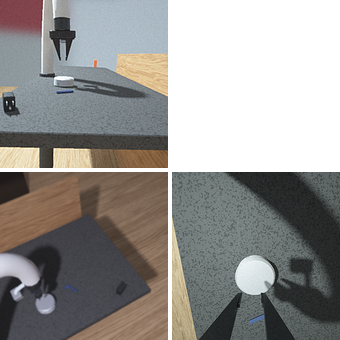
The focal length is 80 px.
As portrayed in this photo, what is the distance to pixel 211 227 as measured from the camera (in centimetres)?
17.3

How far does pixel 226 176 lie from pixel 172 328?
226.2 centimetres

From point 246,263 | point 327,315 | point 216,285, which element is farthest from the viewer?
point 327,315

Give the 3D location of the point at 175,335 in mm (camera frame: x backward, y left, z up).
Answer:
(-1379, 1385, -1369)

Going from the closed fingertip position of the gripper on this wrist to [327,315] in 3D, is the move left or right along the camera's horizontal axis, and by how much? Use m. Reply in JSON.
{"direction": "right", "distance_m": 0.220}

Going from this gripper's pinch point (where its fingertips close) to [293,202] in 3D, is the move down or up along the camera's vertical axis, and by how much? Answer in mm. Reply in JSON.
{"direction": "up", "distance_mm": 157}

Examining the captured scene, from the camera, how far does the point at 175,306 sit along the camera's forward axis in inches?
49.66

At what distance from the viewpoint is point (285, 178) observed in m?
0.160

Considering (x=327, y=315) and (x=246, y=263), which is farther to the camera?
(x=327, y=315)

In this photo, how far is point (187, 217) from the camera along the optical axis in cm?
16.6

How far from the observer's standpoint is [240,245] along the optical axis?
18.4cm

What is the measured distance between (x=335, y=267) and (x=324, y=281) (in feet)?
0.152

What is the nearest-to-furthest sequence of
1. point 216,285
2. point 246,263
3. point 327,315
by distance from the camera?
point 246,263 < point 216,285 < point 327,315

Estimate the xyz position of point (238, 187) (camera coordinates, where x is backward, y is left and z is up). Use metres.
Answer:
(-0.159, 0.036, 0.137)

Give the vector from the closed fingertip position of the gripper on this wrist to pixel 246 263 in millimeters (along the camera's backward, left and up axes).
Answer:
(-66, 13, 29)

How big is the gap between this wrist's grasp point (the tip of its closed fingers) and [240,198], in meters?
0.180

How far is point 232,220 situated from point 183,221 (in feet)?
0.338

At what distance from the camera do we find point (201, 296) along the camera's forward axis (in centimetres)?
20.6

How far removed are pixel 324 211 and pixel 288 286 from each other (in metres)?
0.195

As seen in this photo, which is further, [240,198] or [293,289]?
[293,289]

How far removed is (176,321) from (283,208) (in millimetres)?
2146

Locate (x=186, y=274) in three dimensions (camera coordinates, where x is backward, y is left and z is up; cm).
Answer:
(-19.2, 16.8, -4.4)

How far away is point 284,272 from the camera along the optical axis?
0.203 m

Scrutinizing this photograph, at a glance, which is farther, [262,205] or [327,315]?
[327,315]

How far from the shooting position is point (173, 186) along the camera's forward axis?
0.154 m

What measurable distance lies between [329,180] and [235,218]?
209 mm

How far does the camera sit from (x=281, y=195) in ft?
0.543
